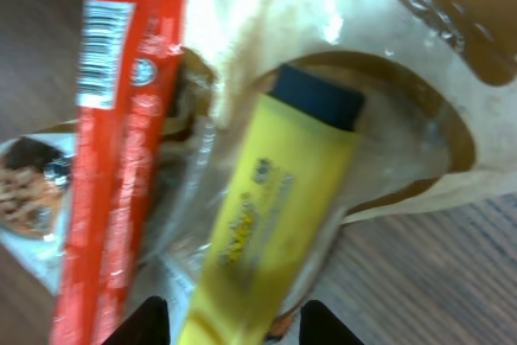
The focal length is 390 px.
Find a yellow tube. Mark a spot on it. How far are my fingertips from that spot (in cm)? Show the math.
Where the fingertips would meet: pixel (237, 318), depth ≈ 9.5 cm
Yellow tube: pixel (295, 148), depth ≈ 8.5 cm
Ahead = object depth - fingertip depth = 8.5 - 9.5 = -1.0 cm
Right of the fingertips ≈ 1.3 cm
Down from the fingertips ≈ -4.1 cm
Distance = √(ahead² + right² + down²) = √((-1.0)² + 1.3² + (-4.1)²) = 4.4 cm
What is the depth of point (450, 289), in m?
0.125
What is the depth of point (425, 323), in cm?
12.8
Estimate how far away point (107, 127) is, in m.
0.111
